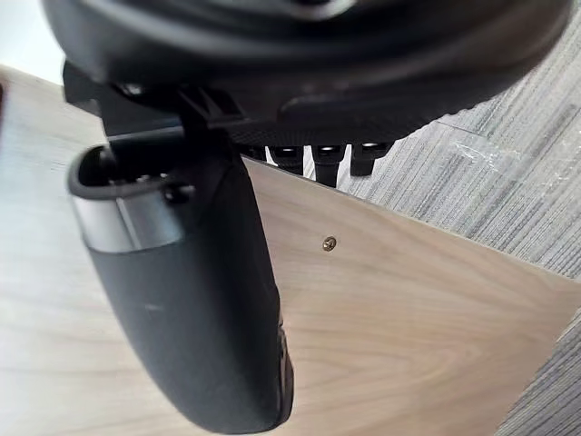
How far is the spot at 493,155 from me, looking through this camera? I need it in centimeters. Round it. Depth: 70 cm.
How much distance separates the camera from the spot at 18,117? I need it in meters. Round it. About 0.07 m from the camera.
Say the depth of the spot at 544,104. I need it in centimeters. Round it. 63 cm or so.
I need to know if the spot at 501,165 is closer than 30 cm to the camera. No
